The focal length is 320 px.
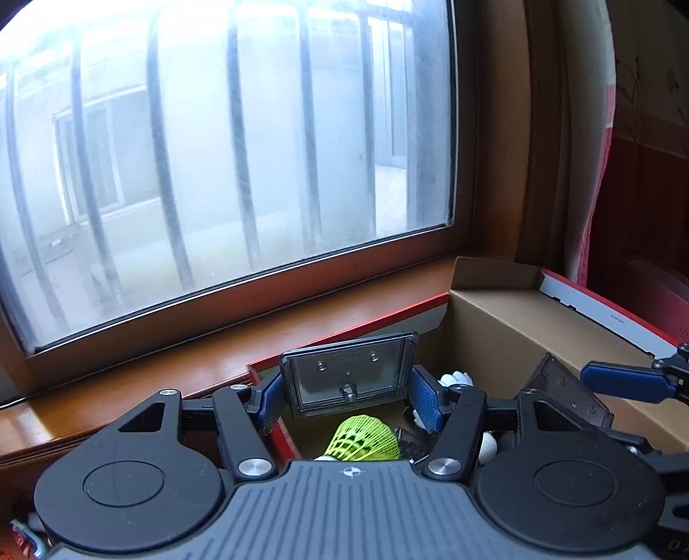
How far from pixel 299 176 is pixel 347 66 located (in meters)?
0.213

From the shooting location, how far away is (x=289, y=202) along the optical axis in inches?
19.71

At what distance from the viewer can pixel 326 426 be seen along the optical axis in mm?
332

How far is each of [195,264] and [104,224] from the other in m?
0.160

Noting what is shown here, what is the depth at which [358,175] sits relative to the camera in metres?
0.549

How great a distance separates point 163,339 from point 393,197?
477 mm

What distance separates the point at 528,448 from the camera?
6.1 cm

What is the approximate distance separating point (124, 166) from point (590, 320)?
0.716 meters

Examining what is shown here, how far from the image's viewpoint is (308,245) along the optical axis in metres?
0.551

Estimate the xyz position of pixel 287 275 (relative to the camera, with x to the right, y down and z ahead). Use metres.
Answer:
(-0.078, -0.024, 0.386)

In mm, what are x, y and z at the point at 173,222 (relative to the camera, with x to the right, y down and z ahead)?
(-259, -106, 410)

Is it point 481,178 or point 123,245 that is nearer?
point 123,245

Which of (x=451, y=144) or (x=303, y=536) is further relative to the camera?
(x=451, y=144)

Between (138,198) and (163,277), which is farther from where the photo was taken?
(163,277)

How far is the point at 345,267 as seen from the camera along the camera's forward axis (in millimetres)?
428

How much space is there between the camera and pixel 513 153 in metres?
0.422

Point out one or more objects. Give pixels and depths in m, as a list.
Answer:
- open cardboard box (507, 318): 0.316 m
- green shuttlecock (364, 438): 0.236 m

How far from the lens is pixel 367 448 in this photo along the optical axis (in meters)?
0.228
